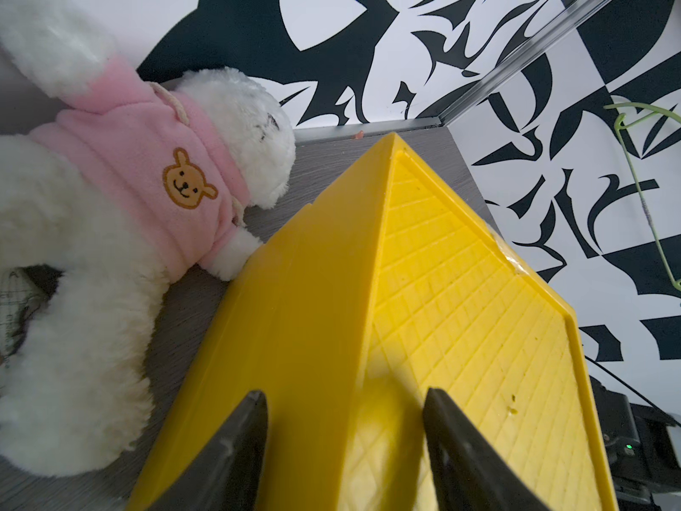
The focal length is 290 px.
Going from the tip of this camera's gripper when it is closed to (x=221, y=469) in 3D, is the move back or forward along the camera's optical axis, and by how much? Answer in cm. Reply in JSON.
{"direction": "back", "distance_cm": 2.9}

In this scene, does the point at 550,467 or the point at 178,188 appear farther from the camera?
the point at 178,188

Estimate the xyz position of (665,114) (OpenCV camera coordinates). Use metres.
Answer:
(0.638, -0.260, 0.549)

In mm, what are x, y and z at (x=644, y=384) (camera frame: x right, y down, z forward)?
(761, 303, 724)

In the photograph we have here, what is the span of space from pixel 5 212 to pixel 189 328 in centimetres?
14.3

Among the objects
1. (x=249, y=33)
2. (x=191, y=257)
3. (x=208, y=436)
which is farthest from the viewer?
(x=249, y=33)

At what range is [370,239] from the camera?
0.110 metres

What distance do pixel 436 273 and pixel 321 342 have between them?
0.210 feet

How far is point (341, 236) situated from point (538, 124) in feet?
2.609

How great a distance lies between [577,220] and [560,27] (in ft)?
1.340

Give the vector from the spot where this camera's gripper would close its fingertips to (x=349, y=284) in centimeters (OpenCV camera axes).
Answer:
(0.3, -3.7, 0.9)

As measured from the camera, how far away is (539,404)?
0.157 meters

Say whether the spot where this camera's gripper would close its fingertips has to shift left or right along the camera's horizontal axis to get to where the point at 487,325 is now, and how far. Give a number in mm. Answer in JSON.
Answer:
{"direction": "right", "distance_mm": 76}

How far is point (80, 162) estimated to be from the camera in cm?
16.4

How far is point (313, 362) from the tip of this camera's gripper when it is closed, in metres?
0.016

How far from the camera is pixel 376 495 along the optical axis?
0.255 feet

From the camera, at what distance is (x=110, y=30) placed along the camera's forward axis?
0.622 ft

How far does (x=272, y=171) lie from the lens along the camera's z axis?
0.250m

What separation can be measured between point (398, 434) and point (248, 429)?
0.045m

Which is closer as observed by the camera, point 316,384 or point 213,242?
point 316,384

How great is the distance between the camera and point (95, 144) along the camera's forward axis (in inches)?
6.62

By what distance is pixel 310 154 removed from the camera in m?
0.417

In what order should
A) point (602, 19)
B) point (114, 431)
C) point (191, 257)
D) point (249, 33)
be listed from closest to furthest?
1. point (114, 431)
2. point (191, 257)
3. point (249, 33)
4. point (602, 19)

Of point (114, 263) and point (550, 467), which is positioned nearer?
point (550, 467)

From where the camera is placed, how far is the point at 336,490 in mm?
68

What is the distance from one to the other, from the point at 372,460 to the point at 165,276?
0.609ft

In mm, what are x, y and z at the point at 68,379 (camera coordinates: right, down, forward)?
(-151, 64, 160)
